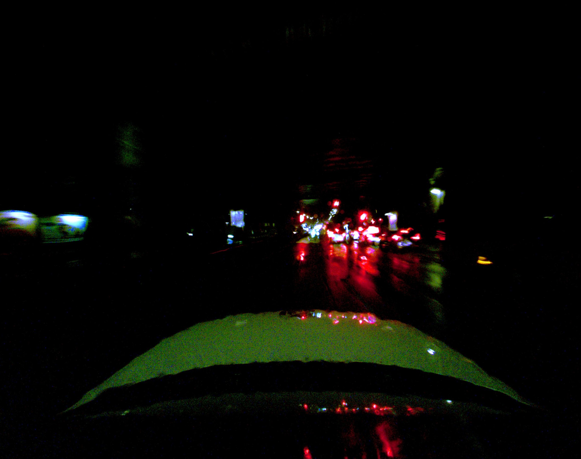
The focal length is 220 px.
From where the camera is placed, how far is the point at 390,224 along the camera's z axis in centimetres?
3240

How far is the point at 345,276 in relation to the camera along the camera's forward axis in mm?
7165

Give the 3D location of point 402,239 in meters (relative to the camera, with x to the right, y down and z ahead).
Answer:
(7.16, 0.76, 14.42)

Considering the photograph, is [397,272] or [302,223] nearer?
[397,272]

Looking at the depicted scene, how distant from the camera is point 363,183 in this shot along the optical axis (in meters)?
17.6

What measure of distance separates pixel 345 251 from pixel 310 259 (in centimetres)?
1294

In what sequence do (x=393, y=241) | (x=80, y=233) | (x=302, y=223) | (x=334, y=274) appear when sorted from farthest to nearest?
(x=302, y=223) → (x=80, y=233) → (x=393, y=241) → (x=334, y=274)

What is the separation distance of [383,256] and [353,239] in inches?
623

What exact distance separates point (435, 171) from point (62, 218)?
105 ft

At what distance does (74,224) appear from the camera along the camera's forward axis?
21410 mm

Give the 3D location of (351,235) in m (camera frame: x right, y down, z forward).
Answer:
(7.23, 0.93, 27.59)

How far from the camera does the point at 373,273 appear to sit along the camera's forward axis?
24.1ft

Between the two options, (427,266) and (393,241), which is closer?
(427,266)

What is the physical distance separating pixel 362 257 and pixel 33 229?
26573 mm

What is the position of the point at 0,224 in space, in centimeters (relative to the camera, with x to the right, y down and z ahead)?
(-2232, -28, 1648)

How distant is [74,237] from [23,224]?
394cm

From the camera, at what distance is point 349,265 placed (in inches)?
369

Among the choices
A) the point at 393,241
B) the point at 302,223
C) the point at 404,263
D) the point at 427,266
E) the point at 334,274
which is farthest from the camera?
the point at 302,223

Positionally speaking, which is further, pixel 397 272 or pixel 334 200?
pixel 334 200

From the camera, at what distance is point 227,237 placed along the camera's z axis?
22.9 metres

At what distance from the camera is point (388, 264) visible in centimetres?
948

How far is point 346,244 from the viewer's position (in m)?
23.0

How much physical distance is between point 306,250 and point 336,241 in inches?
316
